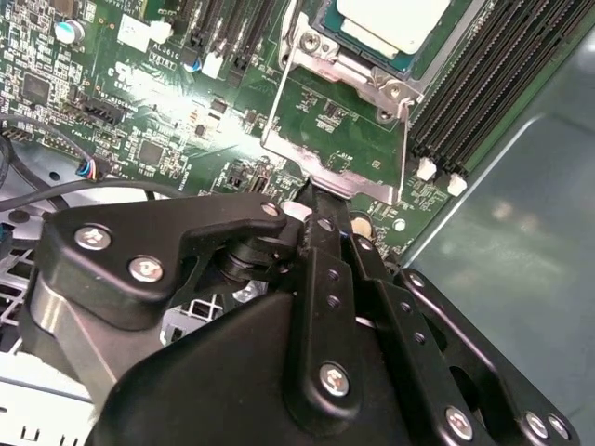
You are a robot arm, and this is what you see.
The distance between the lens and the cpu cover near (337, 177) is 0.164 m.
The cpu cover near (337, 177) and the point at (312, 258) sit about 0.075 m from each other.
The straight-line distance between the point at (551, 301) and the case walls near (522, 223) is 0.087 m.
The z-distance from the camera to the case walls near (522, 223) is 0.199 m.
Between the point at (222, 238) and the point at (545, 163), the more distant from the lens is the point at (545, 163).
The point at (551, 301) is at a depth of 0.247 m.
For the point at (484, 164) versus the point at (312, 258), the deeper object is the point at (484, 164).
